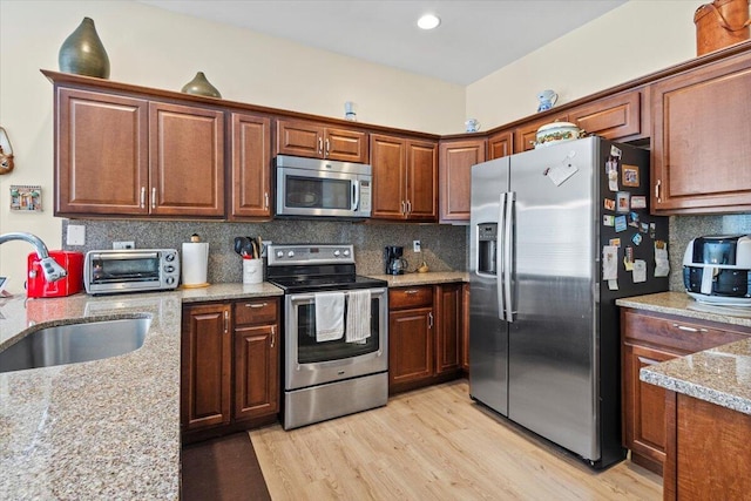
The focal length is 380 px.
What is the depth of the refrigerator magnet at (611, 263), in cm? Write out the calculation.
Edge pixels: (610, 245), (610, 280)
Actual size ≈ 19.0 cm
Size in the image = 280 - 245 = 35 px
Distance = focal length * actual size / size in the image = 380 * 19.0 / 35 = 206.3 cm
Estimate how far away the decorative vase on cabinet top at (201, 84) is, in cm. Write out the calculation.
Edge pixels: (180, 90), (222, 97)
Actual size ≈ 28.1 cm
Size in the image = sqrt((222 - 180)^2 + (97 - 90)^2) = 43 px
Distance = focal length * actual size / size in the image = 380 * 28.1 / 43 = 248.3 cm
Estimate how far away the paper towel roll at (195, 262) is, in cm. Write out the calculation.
Edge pixels: (195, 242), (195, 287)
Actual size ≈ 30.8 cm
Size in the image = 287 - 242 = 45 px
Distance = focal length * actual size / size in the image = 380 * 30.8 / 45 = 260.1 cm
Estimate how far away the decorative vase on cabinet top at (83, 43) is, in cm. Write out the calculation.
Edge pixels: (86, 16), (86, 76)
Actual size ≈ 34.9 cm
Size in the image = 76 - 16 = 60 px
Distance = focal length * actual size / size in the image = 380 * 34.9 / 60 = 221.0 cm
